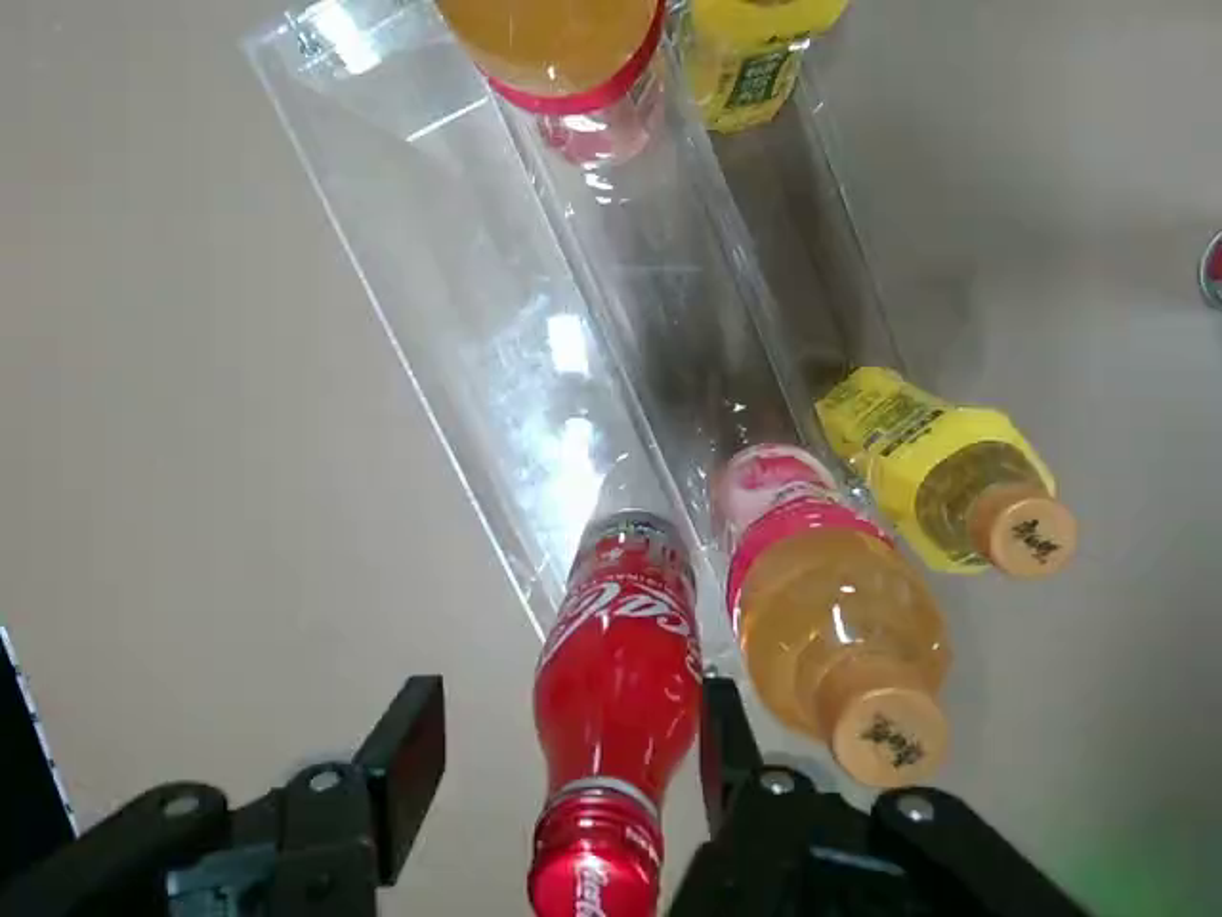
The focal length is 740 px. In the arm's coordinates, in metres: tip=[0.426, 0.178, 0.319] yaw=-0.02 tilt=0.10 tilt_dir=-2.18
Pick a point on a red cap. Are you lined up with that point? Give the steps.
Red cap: pixel (596, 877)
Going straight down, the gripper lands at: (617, 530)
Offset right in the picture ≈ 0.006 m, ignoring height (the point only appears left of the landing spot because of the viewpoint)
Offset up in the picture ≈ -0.028 m
Picture right, in the arm's axes = (cos(yaw), sin(yaw)) = (cos(-0.02), sin(-0.02)) = (1.000, -0.020)
Picture up, in the arm's axes = (-sin(yaw), cos(yaw)) = (0.020, 1.000)
Move = offset right × picture right + offset up × picture up = 0.006 × (1.000, -0.020) + (-0.028) × (0.020, 1.000) = (0.005, -0.028) m
Goal = tip + move = (0.426, 0.178) + (0.005, -0.028) = (0.431, 0.150) m
Distance to move = √(0.005² + (-0.028)²) = 0.028 m
Lined up (within 0.02 m)? 0.028 ≥ 0.02, so no
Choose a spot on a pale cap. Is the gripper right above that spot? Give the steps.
Pale cap: pixel (888, 734)
Going straight down, the gripper lands at: (617, 530)
Offset right in the picture ≈ 0.074 m
Offset up in the picture ≈ -0.022 m
Picture right, in the arm's axes = (cos(yaw), sin(yaw)) = (cos(-0.02), sin(-0.02)) = (1.000, -0.020)
Picture up, in the arm's axes = (-sin(yaw), cos(yaw)) = (0.020, 1.000)
Move = offset right × picture right + offset up × picture up = 0.074 × (1.000, -0.020) + (-0.022) × (0.020, 1.000) = (0.074, -0.023) m
Goal = tip + move = (0.426, 0.178) + (0.074, -0.023) = (0.500, 0.155) m
Distance to move = √(0.074² + (-0.023)²) = 0.077 m
Lined up (within 0.02 m)? 0.077 ≥ 0.02, so no
